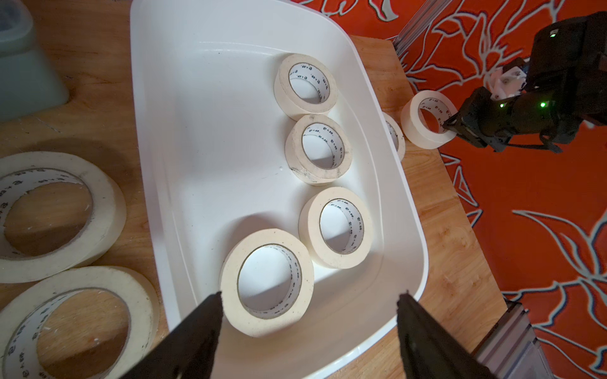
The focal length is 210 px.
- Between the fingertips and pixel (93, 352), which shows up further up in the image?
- the fingertips
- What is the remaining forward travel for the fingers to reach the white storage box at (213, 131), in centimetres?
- 25.9 cm
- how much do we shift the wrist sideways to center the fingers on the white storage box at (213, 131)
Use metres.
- 0.140 m left
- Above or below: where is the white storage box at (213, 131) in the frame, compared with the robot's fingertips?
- above
